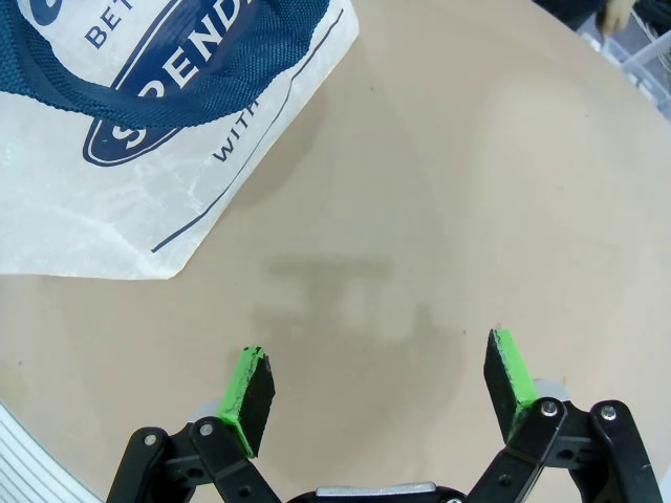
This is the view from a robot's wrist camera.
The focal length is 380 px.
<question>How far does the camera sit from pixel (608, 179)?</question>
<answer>0.295 meters.</answer>
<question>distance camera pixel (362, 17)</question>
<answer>0.327 meters.</answer>
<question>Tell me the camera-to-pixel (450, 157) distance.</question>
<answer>0.301 meters.</answer>
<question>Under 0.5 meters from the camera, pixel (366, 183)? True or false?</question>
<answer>True.</answer>
